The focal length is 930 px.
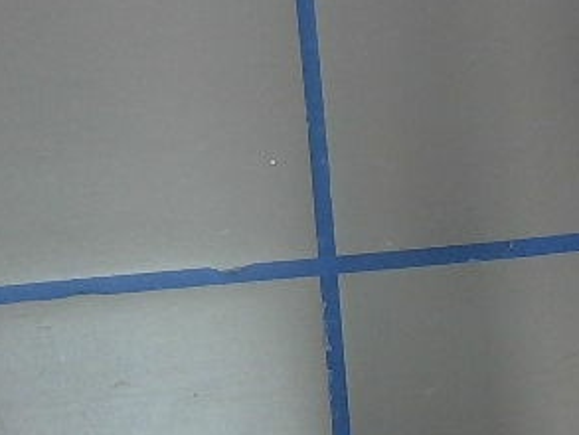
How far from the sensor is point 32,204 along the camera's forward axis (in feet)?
1.68

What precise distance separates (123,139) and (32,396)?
5.90 inches

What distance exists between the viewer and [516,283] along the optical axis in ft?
1.66

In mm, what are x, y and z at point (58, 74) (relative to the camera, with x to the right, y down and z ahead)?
(-126, -78, 513)

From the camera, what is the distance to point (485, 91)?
50.9cm

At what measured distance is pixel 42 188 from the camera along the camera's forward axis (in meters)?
0.51

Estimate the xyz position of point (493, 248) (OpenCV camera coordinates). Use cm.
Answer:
(11.2, 1.7, 50.7)

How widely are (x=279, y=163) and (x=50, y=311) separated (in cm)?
15.0

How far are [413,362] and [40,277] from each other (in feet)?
0.69

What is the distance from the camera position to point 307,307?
0.51 metres

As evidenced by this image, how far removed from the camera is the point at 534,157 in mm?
507

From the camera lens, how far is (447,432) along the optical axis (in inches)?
19.90

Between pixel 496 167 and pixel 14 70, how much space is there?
269 millimetres

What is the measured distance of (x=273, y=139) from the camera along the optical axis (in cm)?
51.0

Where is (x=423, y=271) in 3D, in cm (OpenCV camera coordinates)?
(7.4, 3.0, 50.7)

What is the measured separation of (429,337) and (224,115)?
0.17 meters

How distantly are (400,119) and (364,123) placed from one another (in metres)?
0.02

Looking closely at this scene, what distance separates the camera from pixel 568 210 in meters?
0.51
